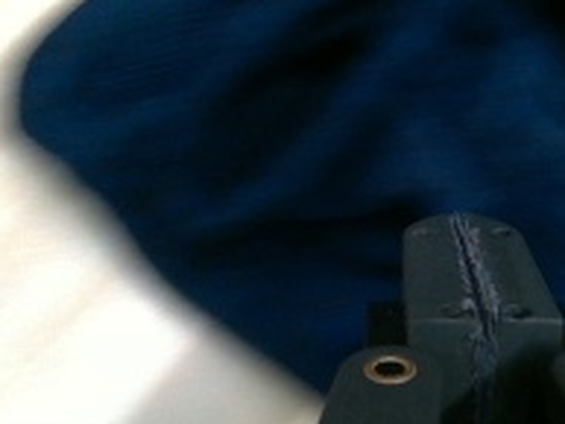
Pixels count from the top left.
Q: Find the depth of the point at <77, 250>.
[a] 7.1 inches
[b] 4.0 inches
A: a
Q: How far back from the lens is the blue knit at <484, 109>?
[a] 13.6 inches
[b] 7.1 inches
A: b
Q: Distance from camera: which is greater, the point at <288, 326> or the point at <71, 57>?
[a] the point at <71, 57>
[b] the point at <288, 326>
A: a
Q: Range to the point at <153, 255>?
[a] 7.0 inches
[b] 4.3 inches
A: a
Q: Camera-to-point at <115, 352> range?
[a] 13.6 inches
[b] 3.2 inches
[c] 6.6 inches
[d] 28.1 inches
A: c
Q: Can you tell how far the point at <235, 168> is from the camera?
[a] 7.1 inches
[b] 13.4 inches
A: a
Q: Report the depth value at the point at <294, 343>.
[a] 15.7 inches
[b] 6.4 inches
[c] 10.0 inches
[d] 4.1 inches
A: b
